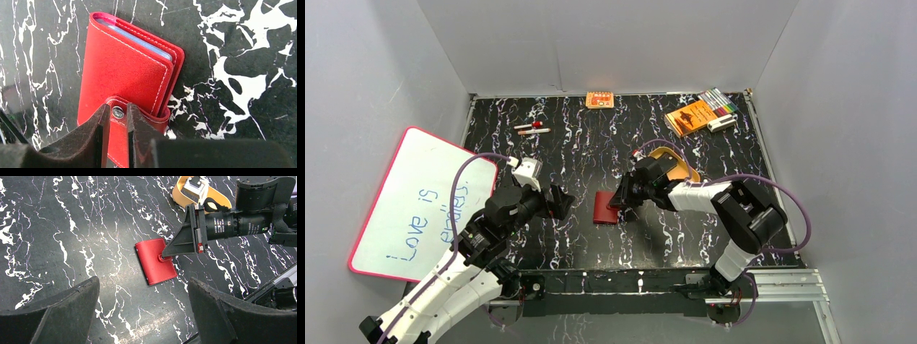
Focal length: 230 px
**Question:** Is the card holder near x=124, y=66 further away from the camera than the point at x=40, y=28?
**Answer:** no

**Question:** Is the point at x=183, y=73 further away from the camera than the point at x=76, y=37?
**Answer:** no

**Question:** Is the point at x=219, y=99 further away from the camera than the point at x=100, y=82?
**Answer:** no

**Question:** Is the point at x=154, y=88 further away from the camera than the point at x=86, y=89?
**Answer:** no

